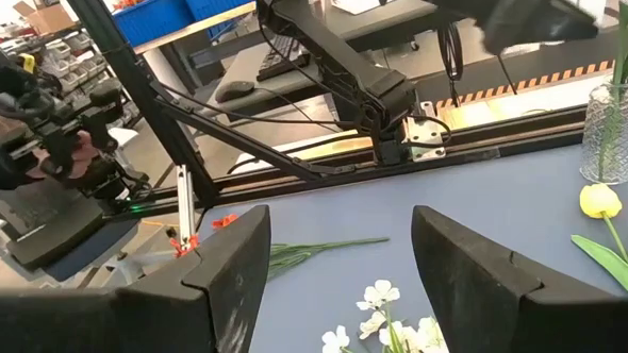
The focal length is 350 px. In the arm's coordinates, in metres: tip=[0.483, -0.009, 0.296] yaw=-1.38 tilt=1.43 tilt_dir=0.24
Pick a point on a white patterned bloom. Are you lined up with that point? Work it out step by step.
White patterned bloom: pixel (381, 293)
Spot straight below the gripper: below the image
Error right in the image ≈ -0.010 m
Error up in the image ≈ 0.157 m
Image right, in the arm's axes = (cos(yaw), sin(yaw)) = (cos(-1.38), sin(-1.38)) = (0.190, -0.982)
Image up, in the arm's axes = (-sin(yaw), cos(yaw)) = (0.982, 0.190)
Move = error right · image right + error up · image up = -0.010 · (0.190, -0.982) + 0.157 · (0.982, 0.190) = (0.152, 0.040) m
Goal = tip + move = (0.483, -0.009) + (0.152, 0.040) = (0.635, 0.031) m
Length of the move = √(0.152² + 0.040²) = 0.157 m
Lined up (within 0.02 m)? 0.157 ≥ 0.02, so no
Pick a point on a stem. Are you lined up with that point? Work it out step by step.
Stem: pixel (608, 221)
Spot straight below the gripper: below the image
Error right in the image ≈ 0.247 m
Error up in the image ≈ 0.210 m
Image right, in the arm's axes = (cos(yaw), sin(yaw)) = (cos(-1.38), sin(-1.38)) = (0.190, -0.982)
Image up, in the arm's axes = (-sin(yaw), cos(yaw)) = (0.982, 0.190)
Move = error right · image right + error up · image up = 0.247 · (0.190, -0.982) + 0.210 · (0.982, 0.190) = (0.253, -0.203) m
Goal = tip + move = (0.483, -0.009) + (0.253, -0.203) = (0.736, -0.212) m
Length of the move = √(0.253² + (-0.203)²) = 0.324 m
Lined up (within 0.02 m)? 0.324 ≥ 0.02, so no
